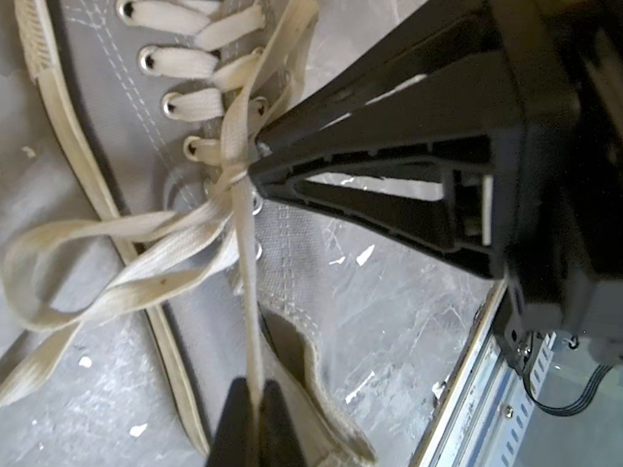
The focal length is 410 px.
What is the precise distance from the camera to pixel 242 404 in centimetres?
8.8

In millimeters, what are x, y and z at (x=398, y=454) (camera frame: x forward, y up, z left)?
(309, -134, -54)

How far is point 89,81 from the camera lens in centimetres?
11.4

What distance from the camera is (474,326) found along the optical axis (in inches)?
14.25

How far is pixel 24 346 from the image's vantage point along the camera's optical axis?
0.138 meters

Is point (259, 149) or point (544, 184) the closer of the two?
point (544, 184)

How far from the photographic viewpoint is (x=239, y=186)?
0.432ft

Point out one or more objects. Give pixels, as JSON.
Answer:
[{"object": "pale laces", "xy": [167, 19]}]

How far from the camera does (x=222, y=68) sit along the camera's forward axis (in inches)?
5.03

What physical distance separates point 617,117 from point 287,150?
75 mm

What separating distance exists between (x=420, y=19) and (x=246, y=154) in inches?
2.51

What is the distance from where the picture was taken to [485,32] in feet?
0.357

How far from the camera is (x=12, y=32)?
0.386 feet

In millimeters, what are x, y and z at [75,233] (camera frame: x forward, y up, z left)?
(136, 0, 84)

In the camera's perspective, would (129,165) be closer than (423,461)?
Yes

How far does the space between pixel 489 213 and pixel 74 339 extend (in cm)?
14.4

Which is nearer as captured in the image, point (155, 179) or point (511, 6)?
point (511, 6)

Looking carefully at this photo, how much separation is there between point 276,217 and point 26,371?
102mm
